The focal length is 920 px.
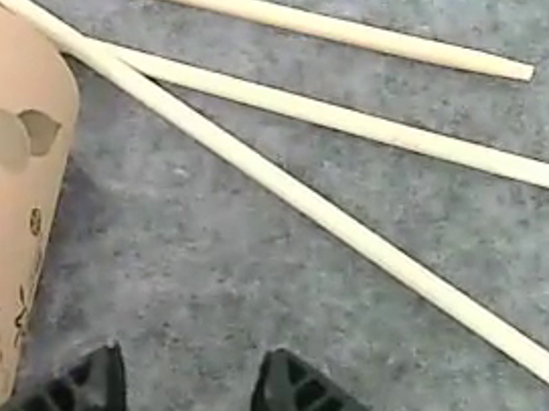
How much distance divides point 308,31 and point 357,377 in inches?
3.67

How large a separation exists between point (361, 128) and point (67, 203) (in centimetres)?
7.4

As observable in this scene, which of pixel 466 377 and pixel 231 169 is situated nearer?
pixel 466 377

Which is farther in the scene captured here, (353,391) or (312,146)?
(312,146)

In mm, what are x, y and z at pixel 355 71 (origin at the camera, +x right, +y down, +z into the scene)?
(20, -34, 241)

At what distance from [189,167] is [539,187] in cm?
8.3

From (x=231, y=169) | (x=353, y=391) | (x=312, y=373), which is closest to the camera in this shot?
(x=312, y=373)

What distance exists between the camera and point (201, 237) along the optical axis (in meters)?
0.216

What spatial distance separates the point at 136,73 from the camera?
0.755 feet

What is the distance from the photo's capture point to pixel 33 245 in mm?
176

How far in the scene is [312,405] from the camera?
121 mm

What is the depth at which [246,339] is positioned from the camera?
0.674ft

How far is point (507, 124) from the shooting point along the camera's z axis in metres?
0.235

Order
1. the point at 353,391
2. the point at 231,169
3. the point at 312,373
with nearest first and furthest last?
the point at 312,373, the point at 353,391, the point at 231,169

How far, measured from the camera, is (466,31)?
0.809ft

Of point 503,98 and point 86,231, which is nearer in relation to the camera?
point 86,231

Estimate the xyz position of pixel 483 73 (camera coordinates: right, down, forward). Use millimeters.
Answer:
(52, -33, 240)

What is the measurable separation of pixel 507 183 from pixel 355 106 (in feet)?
0.134

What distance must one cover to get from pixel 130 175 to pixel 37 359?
0.166ft

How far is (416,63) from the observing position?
242 millimetres

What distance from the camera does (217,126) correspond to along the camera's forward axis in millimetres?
230

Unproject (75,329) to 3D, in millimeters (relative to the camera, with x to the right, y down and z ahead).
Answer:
(-45, 28, 204)

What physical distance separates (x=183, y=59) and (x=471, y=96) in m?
0.073
